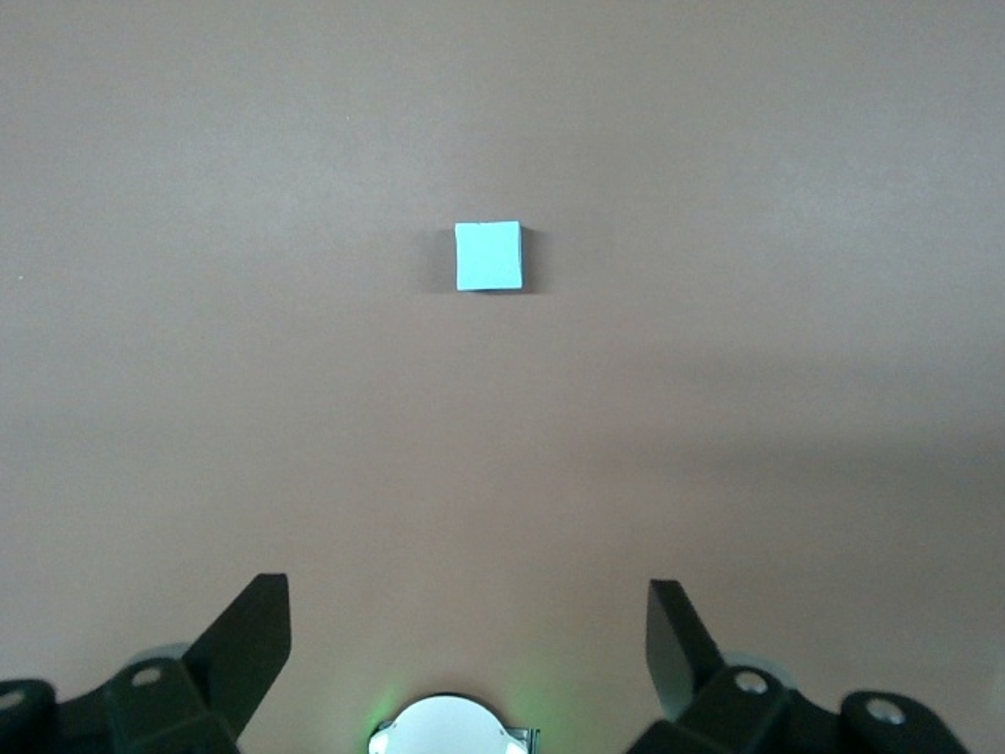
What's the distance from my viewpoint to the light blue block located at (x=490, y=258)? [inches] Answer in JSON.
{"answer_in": 22.2}
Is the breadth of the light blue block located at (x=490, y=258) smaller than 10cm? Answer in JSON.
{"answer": true}
